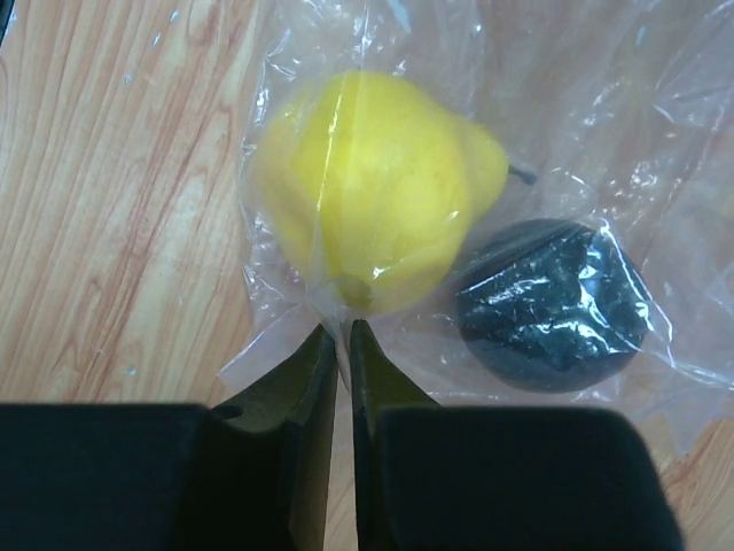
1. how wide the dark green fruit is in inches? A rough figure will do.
3 inches
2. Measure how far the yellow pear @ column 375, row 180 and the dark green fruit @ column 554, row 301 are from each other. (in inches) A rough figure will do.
4 inches
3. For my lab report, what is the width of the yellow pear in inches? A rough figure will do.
3 inches
